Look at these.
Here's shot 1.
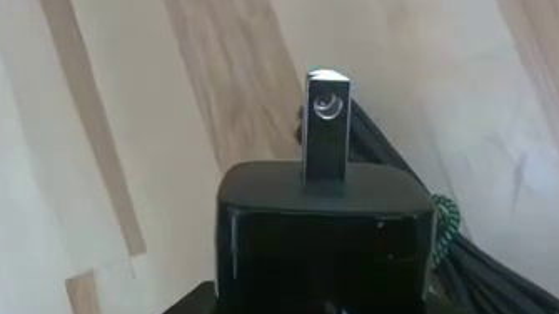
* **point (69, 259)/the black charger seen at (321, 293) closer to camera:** black charger seen at (321, 293)
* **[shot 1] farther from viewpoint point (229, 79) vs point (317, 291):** point (229, 79)
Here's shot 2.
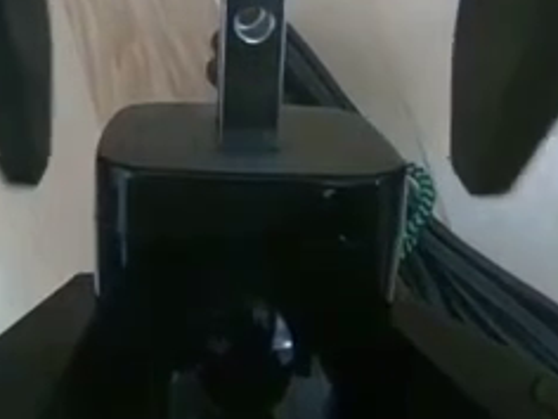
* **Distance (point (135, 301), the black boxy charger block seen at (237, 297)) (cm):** 1
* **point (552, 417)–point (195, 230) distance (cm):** 4
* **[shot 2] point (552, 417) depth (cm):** 7
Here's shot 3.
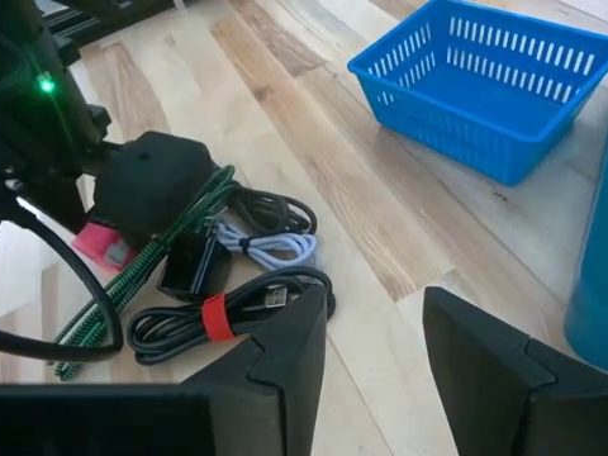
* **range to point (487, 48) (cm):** 32
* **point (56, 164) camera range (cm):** 23
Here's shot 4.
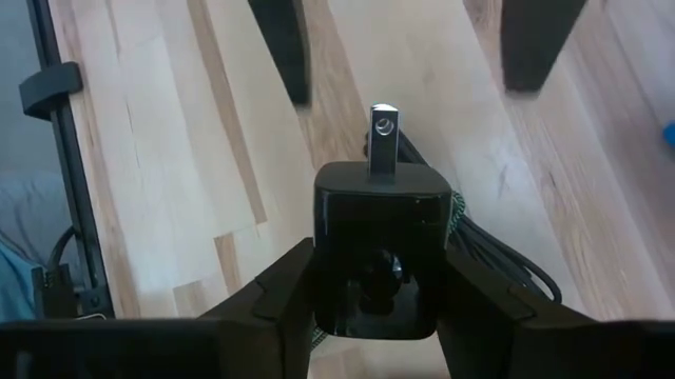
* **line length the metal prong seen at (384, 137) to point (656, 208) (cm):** 22
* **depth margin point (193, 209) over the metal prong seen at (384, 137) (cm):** 18
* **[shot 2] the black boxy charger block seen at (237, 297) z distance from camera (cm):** 8
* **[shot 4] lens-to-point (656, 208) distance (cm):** 20
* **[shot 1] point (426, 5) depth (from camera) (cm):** 24
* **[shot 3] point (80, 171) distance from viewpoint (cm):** 25
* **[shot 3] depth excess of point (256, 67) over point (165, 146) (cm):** 20
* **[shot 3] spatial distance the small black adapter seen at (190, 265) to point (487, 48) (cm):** 28
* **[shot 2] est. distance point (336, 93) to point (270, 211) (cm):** 14
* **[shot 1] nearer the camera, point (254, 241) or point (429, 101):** point (254, 241)
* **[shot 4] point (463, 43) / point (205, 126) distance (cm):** 20
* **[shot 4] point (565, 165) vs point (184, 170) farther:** point (184, 170)
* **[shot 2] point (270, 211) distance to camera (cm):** 8
